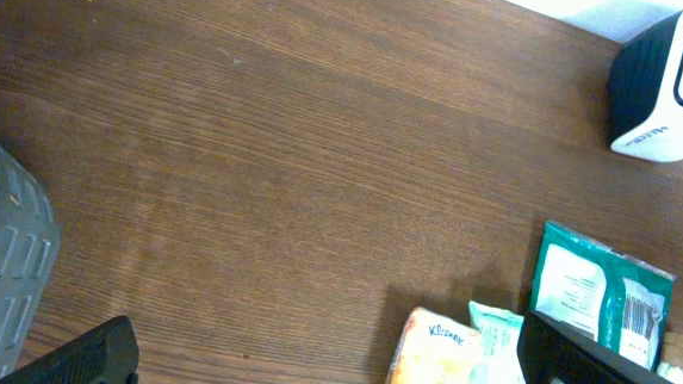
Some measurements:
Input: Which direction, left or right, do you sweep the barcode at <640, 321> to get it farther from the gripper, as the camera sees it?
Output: right
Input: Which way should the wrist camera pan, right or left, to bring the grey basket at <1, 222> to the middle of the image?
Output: left
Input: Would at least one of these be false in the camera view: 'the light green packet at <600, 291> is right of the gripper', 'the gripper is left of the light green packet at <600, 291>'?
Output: no
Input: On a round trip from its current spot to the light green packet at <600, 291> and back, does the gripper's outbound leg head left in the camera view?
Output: no
